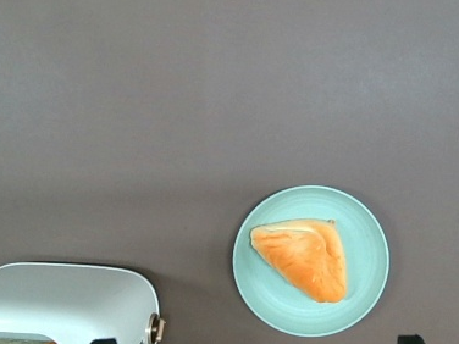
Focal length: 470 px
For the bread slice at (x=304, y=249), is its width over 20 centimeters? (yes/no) No
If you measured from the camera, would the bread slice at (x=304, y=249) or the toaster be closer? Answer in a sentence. The nearer to the camera, of the bread slice at (x=304, y=249) and the toaster, is the toaster.
